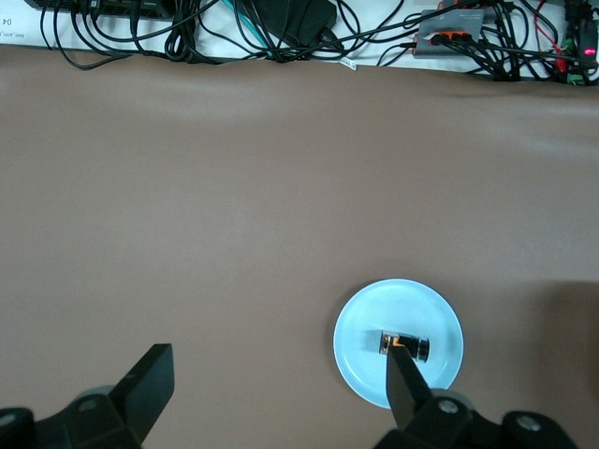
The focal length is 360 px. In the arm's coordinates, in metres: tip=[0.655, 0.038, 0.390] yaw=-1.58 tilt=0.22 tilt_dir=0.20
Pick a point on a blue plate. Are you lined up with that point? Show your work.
Blue plate: pixel (402, 306)
Going straight down, the gripper lands at: (308, 301)
Gap right in the image ≈ 0.141 m
Gap up in the image ≈ -0.010 m
Image right, in the arm's axes = (cos(yaw), sin(yaw)) = (cos(-1.58), sin(-1.58)) = (-0.009, -1.000)
Image up, in the arm's axes = (-sin(yaw), cos(yaw)) = (1.000, -0.009)
Move = gap right × image right + gap up × image up = 0.141 × (-0.009, -1.000) + (-0.010) × (1.000, -0.009) = (-0.011, -0.141) m
Target = tip + move = (0.655, 0.038) + (-0.011, -0.141) = (0.644, -0.103) m
Length of the move = √((-0.011)² + (-0.141)²) = 0.141 m
Lined up (within 0.02 m)? 0.141 ≥ 0.02, so no
